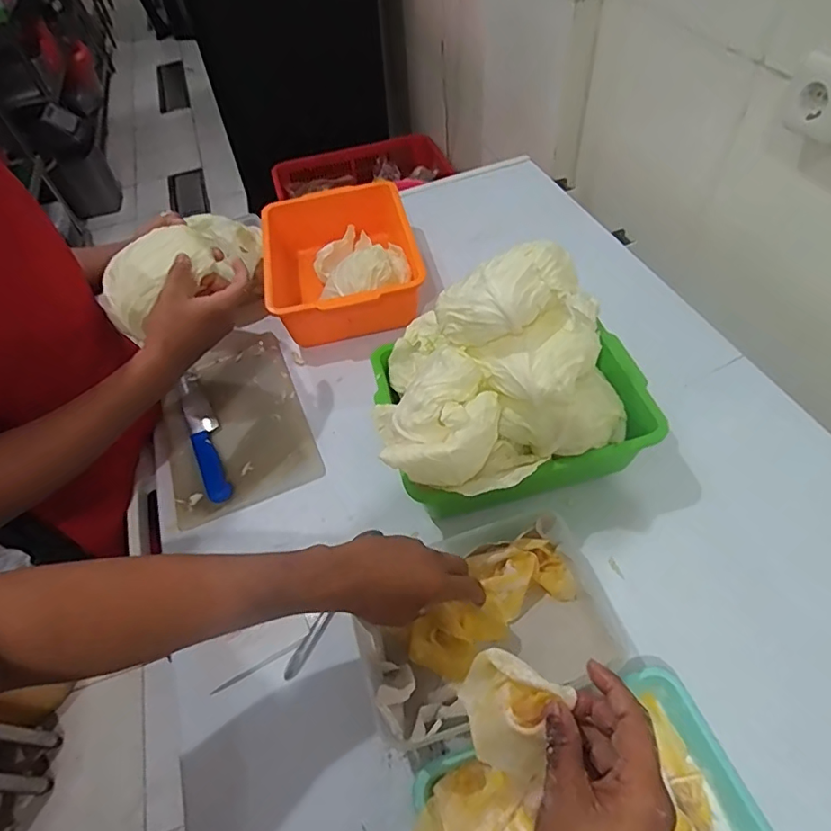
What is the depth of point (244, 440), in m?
0.748
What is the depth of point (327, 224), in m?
0.811
